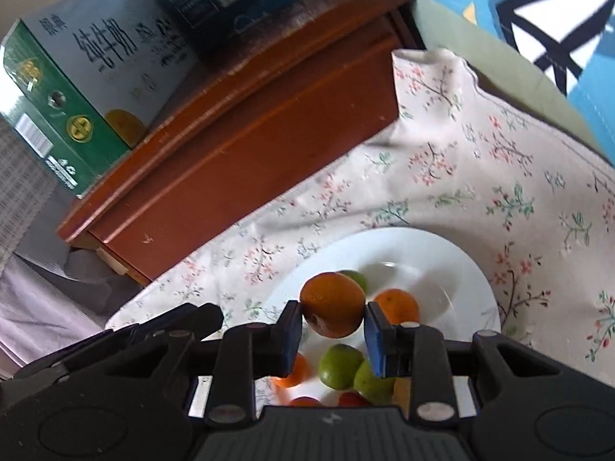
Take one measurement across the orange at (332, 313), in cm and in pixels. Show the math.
True size ≈ 2.8 cm
Edges: (332, 272), (332, 338)
Size in pixels = 338 − 272 = 66 px
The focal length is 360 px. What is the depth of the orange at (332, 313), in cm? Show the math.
Depth = focal length × true size ÷ size in pixels = 360 × 2.8 ÷ 66 = 15.3 cm
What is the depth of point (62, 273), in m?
0.51
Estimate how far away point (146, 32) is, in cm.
40.3
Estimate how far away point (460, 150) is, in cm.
31.7
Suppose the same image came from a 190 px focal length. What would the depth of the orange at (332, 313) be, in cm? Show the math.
Depth = focal length × true size ÷ size in pixels = 190 × 2.8 ÷ 66 = 8.1 cm
